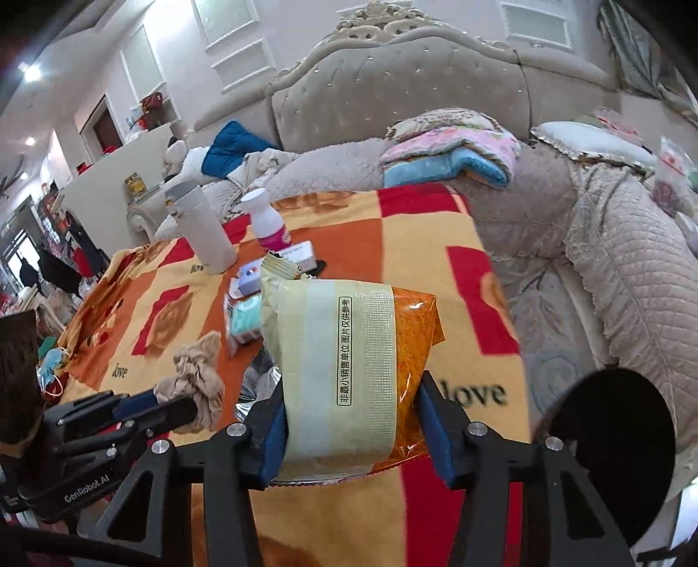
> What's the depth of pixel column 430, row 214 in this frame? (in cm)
Roughly 38.0 centimeters
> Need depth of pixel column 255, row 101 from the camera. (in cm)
Roughly 127.2 centimeters
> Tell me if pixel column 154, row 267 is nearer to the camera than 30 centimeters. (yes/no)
No
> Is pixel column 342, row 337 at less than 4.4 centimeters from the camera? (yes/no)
No
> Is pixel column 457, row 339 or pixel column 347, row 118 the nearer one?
Pixel column 457, row 339
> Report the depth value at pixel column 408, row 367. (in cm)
Roughly 10.6 centimeters
